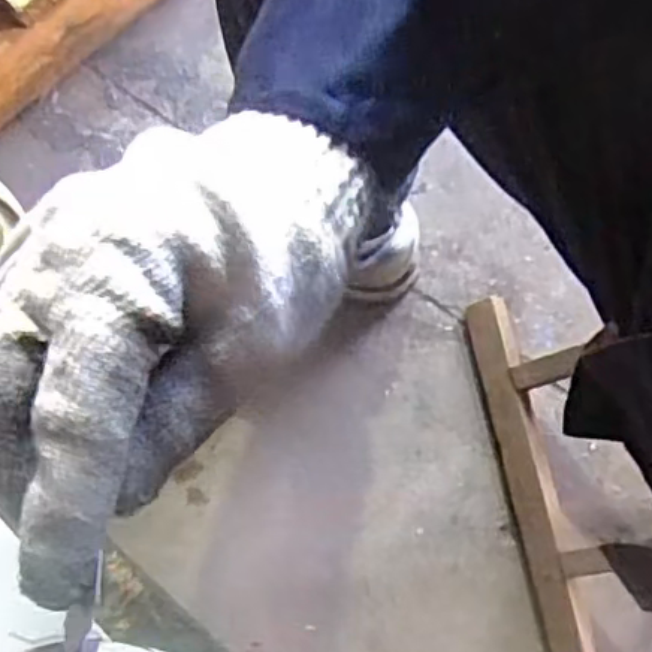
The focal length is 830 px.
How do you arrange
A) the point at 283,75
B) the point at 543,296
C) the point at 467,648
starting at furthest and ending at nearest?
the point at 543,296 → the point at 467,648 → the point at 283,75

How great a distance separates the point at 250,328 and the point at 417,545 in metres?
0.557

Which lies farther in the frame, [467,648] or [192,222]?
[467,648]

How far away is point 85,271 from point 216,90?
0.687 m

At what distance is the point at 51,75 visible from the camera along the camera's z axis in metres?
0.820

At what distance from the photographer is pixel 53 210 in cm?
20.4

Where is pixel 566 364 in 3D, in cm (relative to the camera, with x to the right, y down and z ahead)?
(19.6, 3.3, 73.2)

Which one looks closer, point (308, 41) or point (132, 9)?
point (308, 41)

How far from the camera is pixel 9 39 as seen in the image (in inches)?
28.88

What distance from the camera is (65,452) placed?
0.182 meters

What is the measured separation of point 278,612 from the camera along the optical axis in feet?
2.256

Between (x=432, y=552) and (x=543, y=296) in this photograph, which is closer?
(x=432, y=552)

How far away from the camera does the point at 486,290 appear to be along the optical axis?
2.658ft

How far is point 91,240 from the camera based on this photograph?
19.0cm

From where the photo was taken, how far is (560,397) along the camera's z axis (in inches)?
30.08

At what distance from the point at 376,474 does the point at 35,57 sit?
0.500 meters

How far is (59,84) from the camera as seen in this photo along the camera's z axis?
832 mm

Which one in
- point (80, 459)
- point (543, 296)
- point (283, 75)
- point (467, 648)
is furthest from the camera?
point (543, 296)

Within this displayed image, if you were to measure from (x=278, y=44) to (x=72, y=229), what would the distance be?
85 millimetres

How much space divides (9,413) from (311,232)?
88 millimetres

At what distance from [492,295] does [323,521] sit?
0.252m

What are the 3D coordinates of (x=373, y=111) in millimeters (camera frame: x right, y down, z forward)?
(12, -57, 230)

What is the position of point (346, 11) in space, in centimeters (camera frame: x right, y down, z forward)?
(0.5, -8.7, 23.7)
